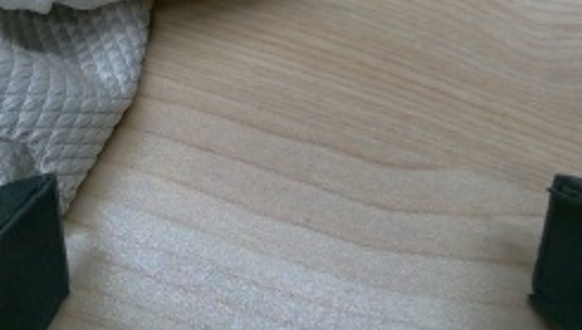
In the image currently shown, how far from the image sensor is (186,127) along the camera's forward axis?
0.367 ft

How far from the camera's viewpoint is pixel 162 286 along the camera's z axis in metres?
0.096

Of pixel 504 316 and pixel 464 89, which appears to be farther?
pixel 464 89

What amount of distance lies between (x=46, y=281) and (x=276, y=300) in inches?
1.60

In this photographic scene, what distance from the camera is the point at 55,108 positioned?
3.72 inches

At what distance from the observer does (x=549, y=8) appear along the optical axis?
13.4 cm

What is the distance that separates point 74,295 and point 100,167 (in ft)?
0.088

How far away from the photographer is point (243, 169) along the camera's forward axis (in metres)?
0.108

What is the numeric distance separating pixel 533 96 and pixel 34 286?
4.31 inches

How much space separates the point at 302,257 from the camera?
10.0 centimetres

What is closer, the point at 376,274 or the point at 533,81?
the point at 376,274

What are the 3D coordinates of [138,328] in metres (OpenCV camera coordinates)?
(-0.028, 0.030, 0.092)

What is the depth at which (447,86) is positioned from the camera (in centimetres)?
12.1

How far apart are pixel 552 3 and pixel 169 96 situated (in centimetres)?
9.9

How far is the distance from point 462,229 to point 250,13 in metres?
0.071

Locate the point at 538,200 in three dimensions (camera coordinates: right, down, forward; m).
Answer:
(0.050, 0.007, 0.109)

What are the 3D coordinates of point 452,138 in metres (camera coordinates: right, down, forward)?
(0.035, -0.006, 0.114)

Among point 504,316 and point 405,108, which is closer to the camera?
point 504,316

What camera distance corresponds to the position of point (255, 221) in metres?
0.103

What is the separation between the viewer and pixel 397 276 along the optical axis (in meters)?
0.100

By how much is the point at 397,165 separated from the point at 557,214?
0.036 m
